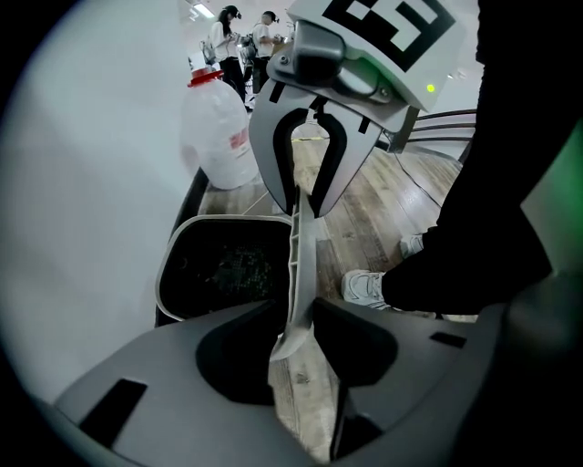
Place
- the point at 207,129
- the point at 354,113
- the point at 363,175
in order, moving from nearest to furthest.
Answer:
the point at 354,113
the point at 207,129
the point at 363,175

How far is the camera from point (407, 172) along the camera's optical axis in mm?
700

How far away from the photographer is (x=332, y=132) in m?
0.09

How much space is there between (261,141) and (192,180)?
637 mm

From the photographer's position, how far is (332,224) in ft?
1.67

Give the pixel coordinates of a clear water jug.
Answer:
[218, 127]

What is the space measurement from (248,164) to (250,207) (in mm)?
205

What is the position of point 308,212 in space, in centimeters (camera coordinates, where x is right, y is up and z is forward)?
(1.4, 1.9, 12.7)

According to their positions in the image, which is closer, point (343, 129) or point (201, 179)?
point (343, 129)

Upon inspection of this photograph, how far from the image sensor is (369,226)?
0.50 m

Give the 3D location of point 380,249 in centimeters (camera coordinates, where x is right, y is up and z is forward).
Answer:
(31.4, -6.1, 44.9)

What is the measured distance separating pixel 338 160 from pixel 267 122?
6.1cm

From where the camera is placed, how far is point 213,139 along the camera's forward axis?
40.0 centimetres

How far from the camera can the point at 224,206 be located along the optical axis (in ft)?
1.86

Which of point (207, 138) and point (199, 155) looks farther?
point (199, 155)

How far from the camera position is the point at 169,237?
37.4 cm

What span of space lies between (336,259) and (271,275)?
25.5 cm

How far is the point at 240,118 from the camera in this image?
0.42m
